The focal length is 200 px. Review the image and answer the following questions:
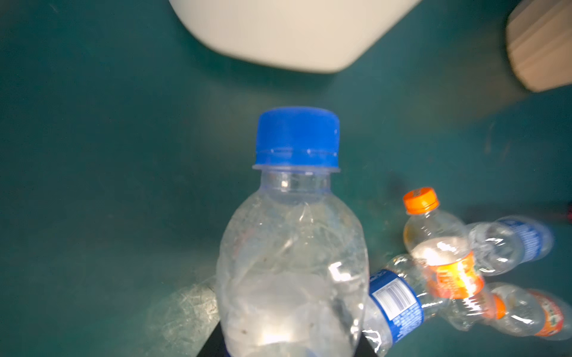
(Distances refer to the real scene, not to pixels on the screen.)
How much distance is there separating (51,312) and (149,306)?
0.065 m

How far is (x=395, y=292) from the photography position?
0.187m

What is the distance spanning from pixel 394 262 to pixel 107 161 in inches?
12.00

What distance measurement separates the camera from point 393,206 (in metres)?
0.256

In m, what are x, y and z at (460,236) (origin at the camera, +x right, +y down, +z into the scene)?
(0.188, 0.039, 0.209)

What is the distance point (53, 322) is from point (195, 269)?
102mm

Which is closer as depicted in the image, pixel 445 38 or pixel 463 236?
pixel 463 236

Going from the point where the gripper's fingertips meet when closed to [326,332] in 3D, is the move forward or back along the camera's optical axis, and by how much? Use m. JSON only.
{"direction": "back", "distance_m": 0.033}

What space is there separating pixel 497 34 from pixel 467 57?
0.097 meters

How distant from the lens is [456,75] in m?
0.304

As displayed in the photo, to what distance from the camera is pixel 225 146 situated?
0.192m

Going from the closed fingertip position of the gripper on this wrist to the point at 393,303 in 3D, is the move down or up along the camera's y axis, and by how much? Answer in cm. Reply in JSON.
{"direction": "down", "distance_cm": 4.0}

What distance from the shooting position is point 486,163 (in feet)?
1.052

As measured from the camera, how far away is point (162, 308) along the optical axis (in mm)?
171

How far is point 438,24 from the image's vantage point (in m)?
0.294

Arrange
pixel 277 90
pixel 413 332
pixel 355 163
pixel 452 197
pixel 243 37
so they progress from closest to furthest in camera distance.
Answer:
pixel 243 37 → pixel 277 90 → pixel 355 163 → pixel 413 332 → pixel 452 197

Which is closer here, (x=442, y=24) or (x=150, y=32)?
(x=150, y=32)

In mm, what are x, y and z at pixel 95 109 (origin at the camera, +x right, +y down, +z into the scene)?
(-150, -66, 161)

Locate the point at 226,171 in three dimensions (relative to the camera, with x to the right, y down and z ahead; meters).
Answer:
(-0.052, -0.022, 0.191)

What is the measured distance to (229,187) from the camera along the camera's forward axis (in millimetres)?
192

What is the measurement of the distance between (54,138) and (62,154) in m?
0.013

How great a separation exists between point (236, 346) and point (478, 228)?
1.079 ft

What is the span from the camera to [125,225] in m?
0.165

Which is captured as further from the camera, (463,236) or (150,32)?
(463,236)

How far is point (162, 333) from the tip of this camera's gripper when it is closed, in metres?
0.139

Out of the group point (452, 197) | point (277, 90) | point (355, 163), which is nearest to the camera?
point (277, 90)

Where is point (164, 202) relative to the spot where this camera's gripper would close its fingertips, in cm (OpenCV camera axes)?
(-10.1, -4.6, 8.0)
